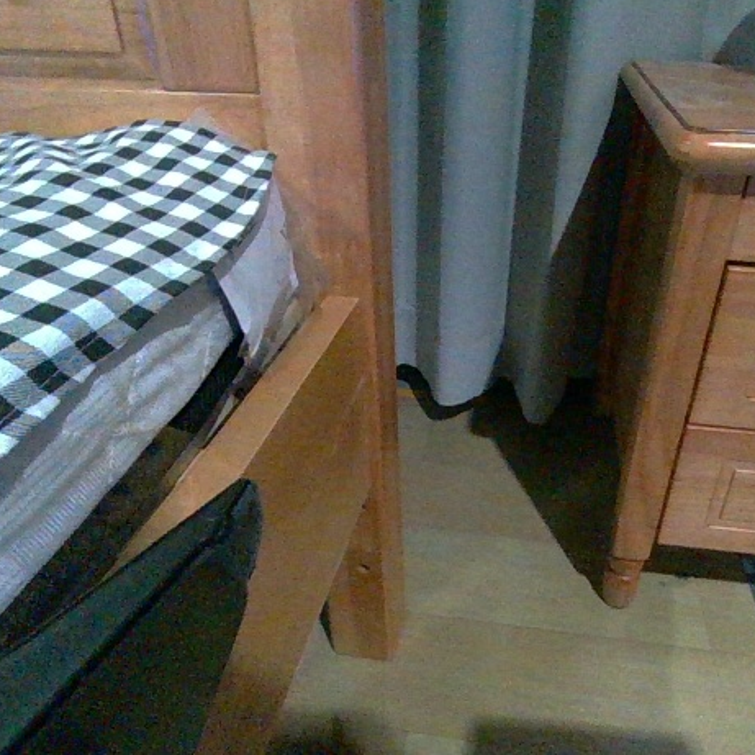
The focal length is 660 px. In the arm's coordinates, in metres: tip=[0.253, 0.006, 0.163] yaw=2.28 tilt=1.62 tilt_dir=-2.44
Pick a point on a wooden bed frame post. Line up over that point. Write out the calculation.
Wooden bed frame post: at (321, 215)
Spot straight below the gripper: below the picture
Offset right in the picture ≈ -0.087 m
Offset up in the picture ≈ 0.308 m
Picture right, in the arm's axes = (cos(yaw), sin(yaw)) = (cos(2.28), sin(2.28)) = (-0.651, 0.759)
Picture up, in the arm's axes = (-sin(yaw), cos(yaw)) = (-0.759, -0.651)
Move = offset right × picture right + offset up × picture up = -0.087 × (-0.651, 0.759) + 0.308 × (-0.759, -0.651) = (-0.177, -0.267) m
New position = tip + move = (0.253, 0.006) + (-0.177, -0.267) = (0.076, -0.261) m
Distance to move = √((-0.177)² + (-0.267)²) = 0.320 m
Lined up to begin with (within 0.02 m)? 0.320 ≥ 0.02, so no
